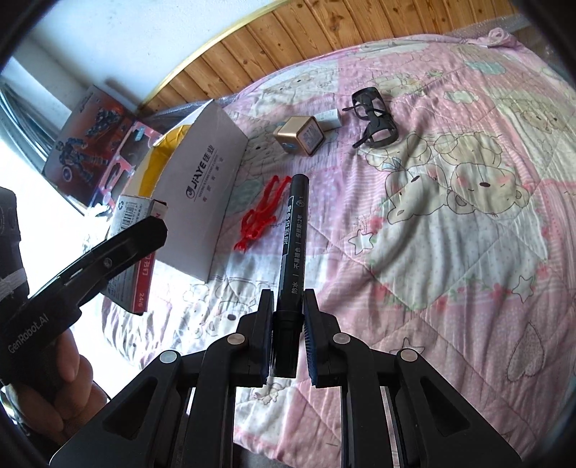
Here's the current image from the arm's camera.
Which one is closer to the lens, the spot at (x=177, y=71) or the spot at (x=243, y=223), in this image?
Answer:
The spot at (x=243, y=223)
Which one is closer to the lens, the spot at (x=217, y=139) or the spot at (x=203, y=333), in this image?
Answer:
The spot at (x=203, y=333)
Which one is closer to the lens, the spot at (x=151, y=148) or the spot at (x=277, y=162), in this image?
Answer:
The spot at (x=277, y=162)
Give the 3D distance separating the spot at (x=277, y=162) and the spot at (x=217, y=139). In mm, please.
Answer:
117 millimetres
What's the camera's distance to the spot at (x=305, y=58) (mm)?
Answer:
489 millimetres
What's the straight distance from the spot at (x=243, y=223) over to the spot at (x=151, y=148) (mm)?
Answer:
368 millimetres
